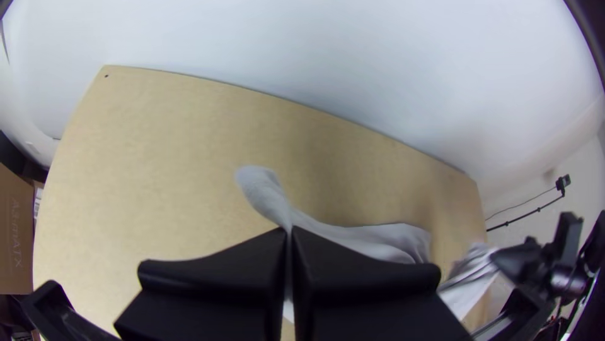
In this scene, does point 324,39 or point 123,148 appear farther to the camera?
point 324,39

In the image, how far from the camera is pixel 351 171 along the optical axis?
1.168 ft

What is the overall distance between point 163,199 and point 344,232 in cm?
24.3

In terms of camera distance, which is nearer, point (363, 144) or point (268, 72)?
point (268, 72)

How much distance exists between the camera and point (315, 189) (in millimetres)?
312

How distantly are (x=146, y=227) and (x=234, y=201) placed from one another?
113mm

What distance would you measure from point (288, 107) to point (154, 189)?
0.790ft

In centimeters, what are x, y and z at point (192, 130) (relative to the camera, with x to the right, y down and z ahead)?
(-12.9, -5.7, 26.8)

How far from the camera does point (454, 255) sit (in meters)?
0.42

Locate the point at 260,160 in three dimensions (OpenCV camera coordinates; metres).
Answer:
(-0.038, -0.017, 0.294)

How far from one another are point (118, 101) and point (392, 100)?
47.4 cm

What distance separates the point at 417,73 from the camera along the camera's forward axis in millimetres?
306

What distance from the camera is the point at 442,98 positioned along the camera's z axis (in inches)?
13.84

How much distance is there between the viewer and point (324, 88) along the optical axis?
1.167ft

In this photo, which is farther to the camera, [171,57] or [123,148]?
[171,57]

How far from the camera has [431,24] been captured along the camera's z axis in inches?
8.28

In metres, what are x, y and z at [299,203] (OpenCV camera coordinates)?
(0.015, 0.040, 0.293)

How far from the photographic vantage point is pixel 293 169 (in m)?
0.31

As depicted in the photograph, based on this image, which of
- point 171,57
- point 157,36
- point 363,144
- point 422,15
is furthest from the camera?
point 363,144

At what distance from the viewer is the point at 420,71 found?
11.75 inches

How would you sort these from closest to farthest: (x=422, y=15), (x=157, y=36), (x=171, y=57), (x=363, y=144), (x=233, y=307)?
(x=233, y=307) → (x=422, y=15) → (x=157, y=36) → (x=171, y=57) → (x=363, y=144)

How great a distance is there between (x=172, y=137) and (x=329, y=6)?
26.5 centimetres

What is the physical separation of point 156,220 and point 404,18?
41.2 centimetres
